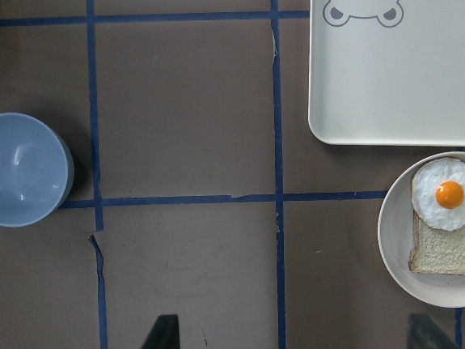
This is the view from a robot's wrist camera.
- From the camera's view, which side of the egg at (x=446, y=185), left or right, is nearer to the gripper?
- Left.
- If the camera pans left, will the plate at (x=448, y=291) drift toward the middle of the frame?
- No.
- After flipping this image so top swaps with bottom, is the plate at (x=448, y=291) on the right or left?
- Right.
